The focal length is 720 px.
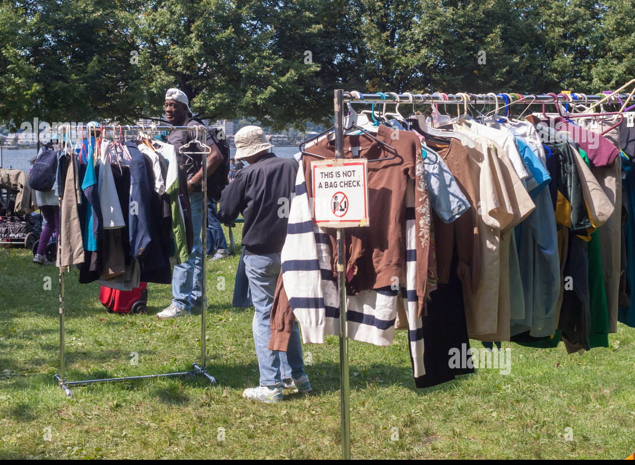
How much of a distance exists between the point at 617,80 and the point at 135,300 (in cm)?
2744

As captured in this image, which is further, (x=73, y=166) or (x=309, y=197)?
(x=73, y=166)

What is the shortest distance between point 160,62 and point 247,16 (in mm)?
3987

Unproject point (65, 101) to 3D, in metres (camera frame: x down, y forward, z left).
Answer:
(-5.01, 27.55, 9.60)

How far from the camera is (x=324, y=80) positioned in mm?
31351

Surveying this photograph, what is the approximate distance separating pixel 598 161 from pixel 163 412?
3.64m

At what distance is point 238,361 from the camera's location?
692cm

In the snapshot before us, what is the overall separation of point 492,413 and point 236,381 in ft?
7.18

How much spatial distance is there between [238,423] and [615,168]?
3.16m

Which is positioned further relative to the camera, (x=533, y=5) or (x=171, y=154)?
(x=533, y=5)

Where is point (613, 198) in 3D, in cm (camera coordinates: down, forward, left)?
(-18, 395, -161)

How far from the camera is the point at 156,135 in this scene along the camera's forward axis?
712 centimetres

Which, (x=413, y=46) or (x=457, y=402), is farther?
(x=413, y=46)

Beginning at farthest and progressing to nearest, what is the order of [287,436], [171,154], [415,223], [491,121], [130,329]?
[130,329] → [171,154] → [287,436] → [491,121] → [415,223]

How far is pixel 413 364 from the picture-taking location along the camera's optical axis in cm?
361

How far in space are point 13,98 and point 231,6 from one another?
8.98 meters

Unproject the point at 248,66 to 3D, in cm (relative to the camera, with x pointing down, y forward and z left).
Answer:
(-637, 2788, 264)

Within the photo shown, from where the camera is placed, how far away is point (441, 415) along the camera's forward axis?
18.2 ft

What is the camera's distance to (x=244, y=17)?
28.8 meters

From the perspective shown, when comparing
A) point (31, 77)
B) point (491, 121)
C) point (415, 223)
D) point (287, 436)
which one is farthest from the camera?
point (31, 77)

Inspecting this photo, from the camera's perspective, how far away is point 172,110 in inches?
292

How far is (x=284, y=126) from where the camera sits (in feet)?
104

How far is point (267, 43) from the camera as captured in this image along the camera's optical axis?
29.0 meters
